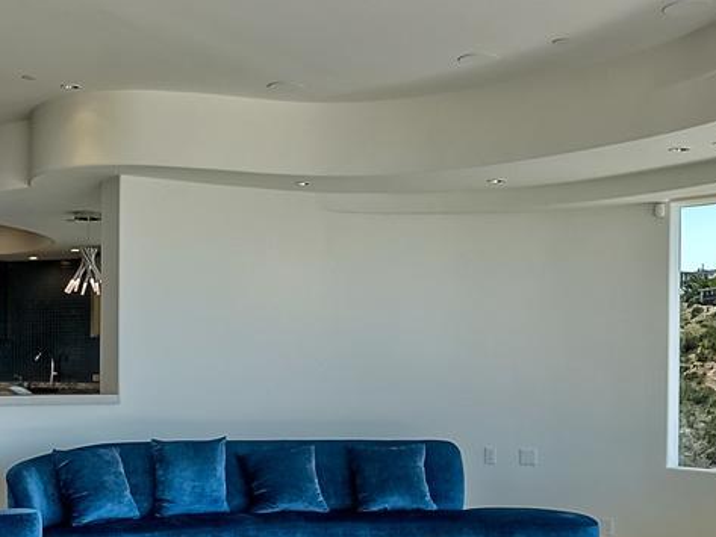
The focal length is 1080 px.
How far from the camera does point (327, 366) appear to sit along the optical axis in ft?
26.4

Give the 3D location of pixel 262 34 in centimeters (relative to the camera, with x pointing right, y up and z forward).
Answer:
(-52, 124, 582)

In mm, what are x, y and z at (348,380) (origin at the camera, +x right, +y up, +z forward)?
(-82, -850, 8118)

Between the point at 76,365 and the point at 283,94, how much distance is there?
6018mm

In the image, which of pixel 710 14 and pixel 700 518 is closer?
pixel 710 14

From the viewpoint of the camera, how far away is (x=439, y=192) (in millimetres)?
8161

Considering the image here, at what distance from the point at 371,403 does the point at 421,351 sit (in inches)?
21.8

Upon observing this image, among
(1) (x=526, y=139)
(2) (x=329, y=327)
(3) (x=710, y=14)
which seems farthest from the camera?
(2) (x=329, y=327)

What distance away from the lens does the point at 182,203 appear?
24.9 feet

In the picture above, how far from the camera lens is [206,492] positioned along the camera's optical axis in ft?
22.1

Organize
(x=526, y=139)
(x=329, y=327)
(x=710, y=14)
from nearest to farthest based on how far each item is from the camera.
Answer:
(x=710, y=14), (x=526, y=139), (x=329, y=327)

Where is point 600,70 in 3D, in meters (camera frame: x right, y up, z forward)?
(1.37, 1.13, 6.58)

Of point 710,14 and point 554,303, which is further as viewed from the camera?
point 554,303

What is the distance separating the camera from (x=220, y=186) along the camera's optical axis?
776cm

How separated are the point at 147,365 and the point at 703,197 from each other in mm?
4051

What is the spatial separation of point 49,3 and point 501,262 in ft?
14.2

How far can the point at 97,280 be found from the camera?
382 inches

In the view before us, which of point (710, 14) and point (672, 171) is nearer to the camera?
point (710, 14)

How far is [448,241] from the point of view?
8.47 metres

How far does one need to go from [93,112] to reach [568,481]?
4384mm

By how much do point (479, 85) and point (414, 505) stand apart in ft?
8.96

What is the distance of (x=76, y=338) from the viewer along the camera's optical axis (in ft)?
39.5

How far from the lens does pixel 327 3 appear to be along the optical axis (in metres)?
5.39
